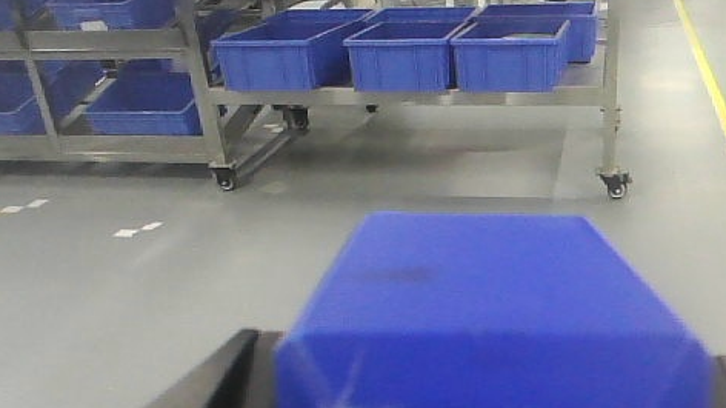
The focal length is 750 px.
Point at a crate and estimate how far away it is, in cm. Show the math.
Pixel: (506, 54)
Edges: (454, 55), (565, 55)
Size in the image = 565 - 454 = 111 px
Real size: about 35.5 cm
Depth = focal length * real size / size in the image = 750 * 35.5 / 111 = 239.9 cm
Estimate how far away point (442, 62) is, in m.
2.408
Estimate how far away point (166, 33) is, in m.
2.617
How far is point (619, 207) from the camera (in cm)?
250.4
